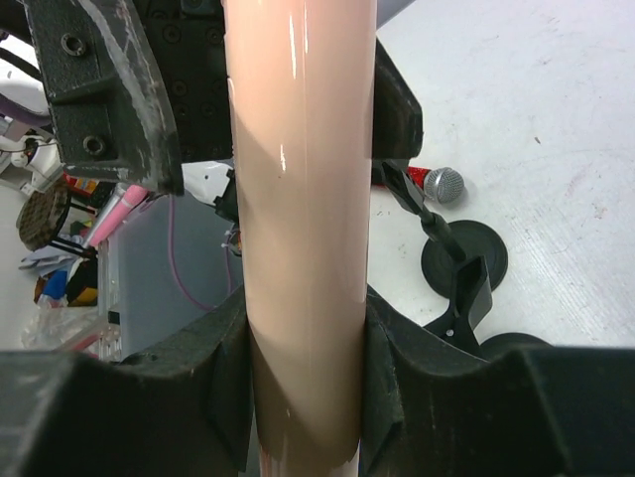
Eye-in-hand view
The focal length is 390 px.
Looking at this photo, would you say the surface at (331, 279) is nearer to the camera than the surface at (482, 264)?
Yes
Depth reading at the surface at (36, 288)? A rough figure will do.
2453mm
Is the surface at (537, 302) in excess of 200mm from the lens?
Yes
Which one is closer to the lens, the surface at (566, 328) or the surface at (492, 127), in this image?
The surface at (566, 328)
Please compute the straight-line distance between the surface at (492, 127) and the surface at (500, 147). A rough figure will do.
36mm
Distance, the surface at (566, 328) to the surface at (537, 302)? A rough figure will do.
40mm
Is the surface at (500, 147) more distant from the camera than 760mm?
No
